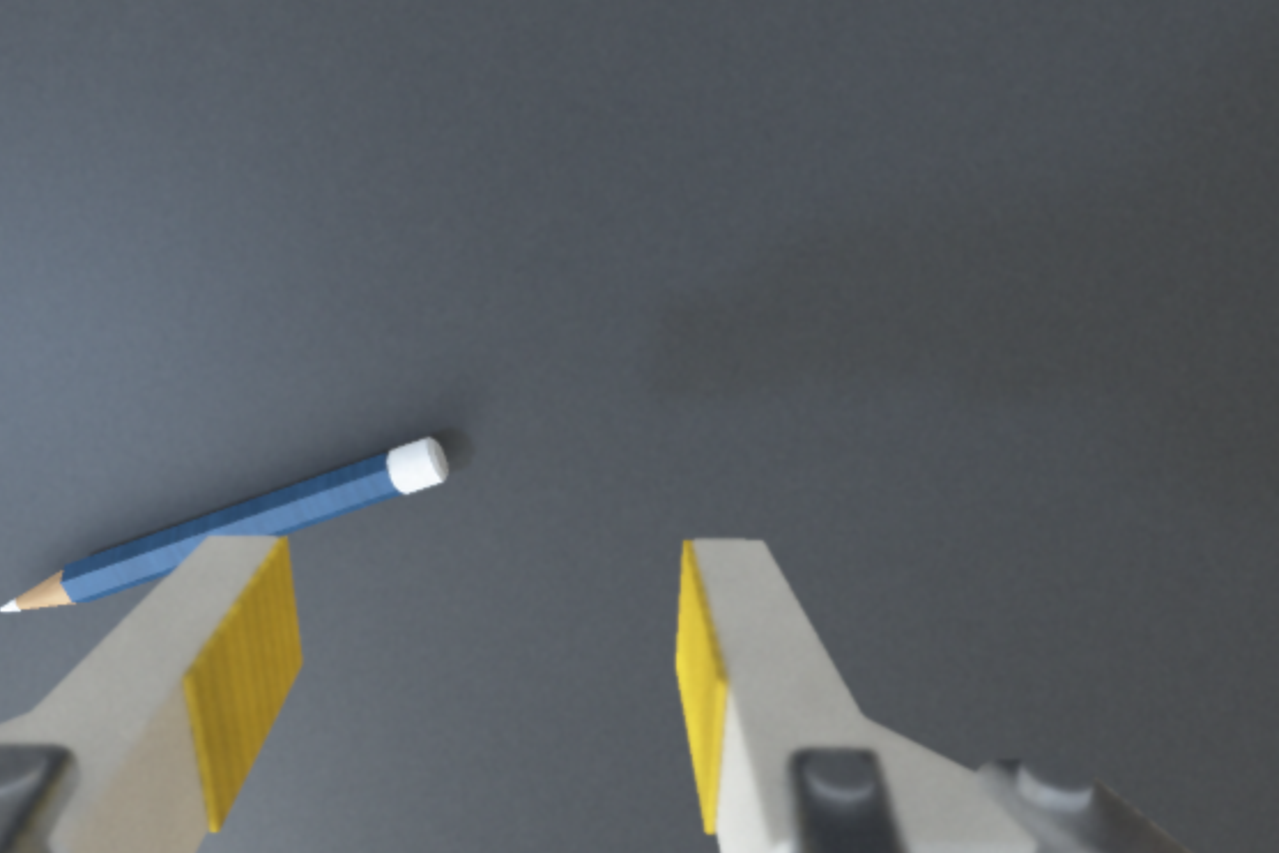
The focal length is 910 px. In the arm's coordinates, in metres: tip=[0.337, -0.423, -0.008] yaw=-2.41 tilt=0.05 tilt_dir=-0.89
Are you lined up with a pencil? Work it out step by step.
Pencil: at (242, 518)
Going straight down, the gripper lands at: (522, 428)
Error right in the image ≈ -0.053 m
Error up in the image ≈ -0.016 m
Image right, in the arm's axes = (cos(yaw), sin(yaw)) = (cos(-2.41), sin(-2.41)) = (-0.744, -0.668)
Image up, in the arm's axes = (-sin(yaw), cos(yaw)) = (0.668, -0.744)
Move = error right × image right + error up × image up = -0.053 × (-0.744, -0.668) + (-0.016) × (0.668, -0.744) = (0.029, 0.047) m
Goal = tip + move = (0.337, -0.423) + (0.029, 0.047) = (0.366, -0.376) m
Distance to move = √(0.029² + 0.047²) = 0.055 m
Lined up (within 0.02 m)? 0.055 ≥ 0.02, so no
